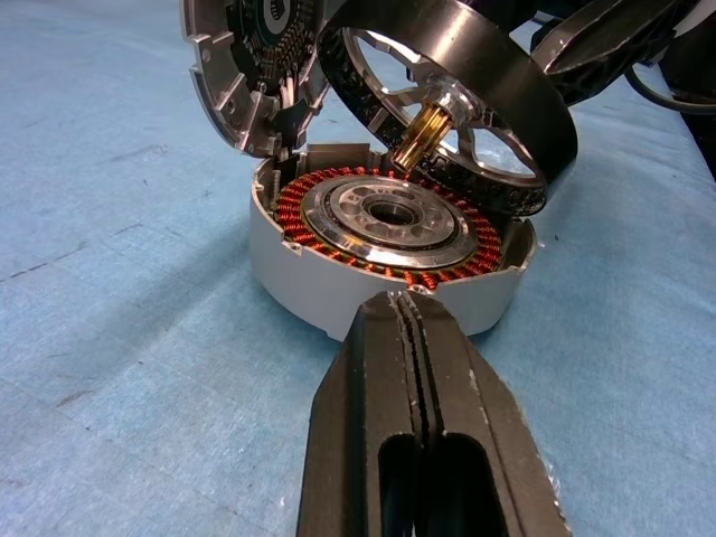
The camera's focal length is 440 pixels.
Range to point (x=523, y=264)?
approx. 13.5cm

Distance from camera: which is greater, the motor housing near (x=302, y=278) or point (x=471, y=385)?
the motor housing near (x=302, y=278)

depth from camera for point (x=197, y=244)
approx. 16.8cm

